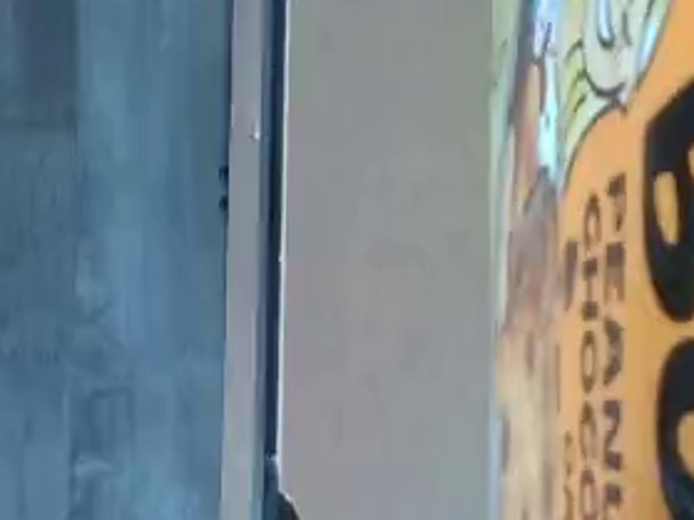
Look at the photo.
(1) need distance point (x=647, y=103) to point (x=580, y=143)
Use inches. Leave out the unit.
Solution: 1.1
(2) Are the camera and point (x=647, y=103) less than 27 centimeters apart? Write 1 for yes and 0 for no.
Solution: 1
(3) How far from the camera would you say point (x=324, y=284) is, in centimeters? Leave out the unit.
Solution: 25.4
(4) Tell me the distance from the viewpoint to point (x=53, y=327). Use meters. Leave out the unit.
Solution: 0.942
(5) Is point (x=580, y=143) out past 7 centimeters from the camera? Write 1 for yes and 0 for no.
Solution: 1
